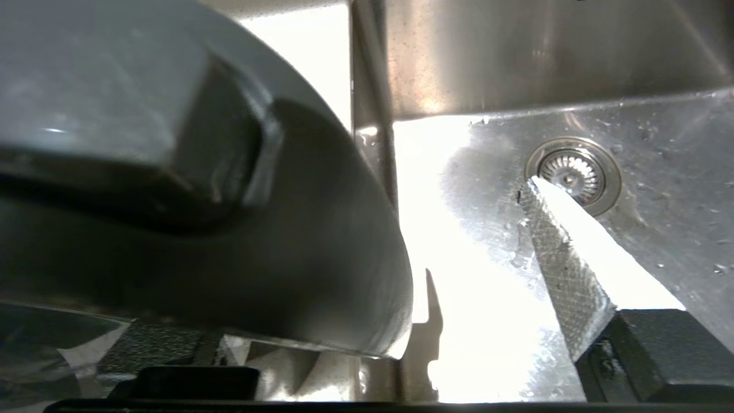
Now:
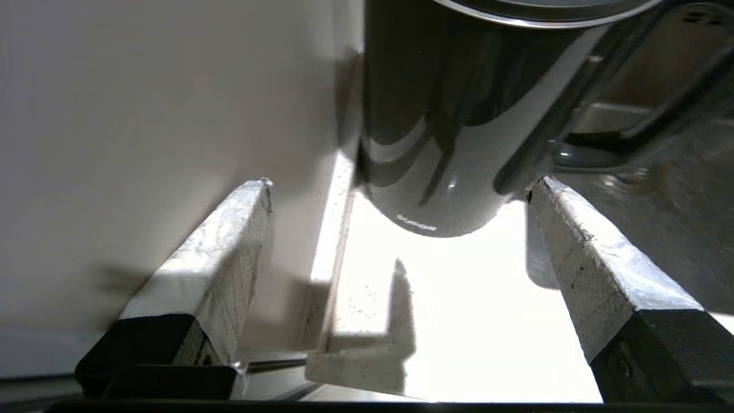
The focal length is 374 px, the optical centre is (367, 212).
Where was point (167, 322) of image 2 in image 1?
on the gripper
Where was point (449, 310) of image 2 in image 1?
out of view
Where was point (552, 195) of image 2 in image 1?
on the gripper
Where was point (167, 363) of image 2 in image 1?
on the gripper
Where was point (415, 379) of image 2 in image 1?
out of view
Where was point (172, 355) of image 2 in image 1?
on the gripper
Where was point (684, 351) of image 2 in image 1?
on the gripper
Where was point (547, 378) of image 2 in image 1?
out of view
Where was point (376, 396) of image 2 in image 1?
out of view
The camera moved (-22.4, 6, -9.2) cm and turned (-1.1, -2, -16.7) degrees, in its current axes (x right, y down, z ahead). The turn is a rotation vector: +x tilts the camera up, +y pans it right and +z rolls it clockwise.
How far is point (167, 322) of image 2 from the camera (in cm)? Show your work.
Match in image 1: it moves with the camera, so can't triangulate
Depth ~ 7.2 cm
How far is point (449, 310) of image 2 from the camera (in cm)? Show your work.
Match in image 1: out of view, so can't triangulate
Depth ~ 29.8 cm
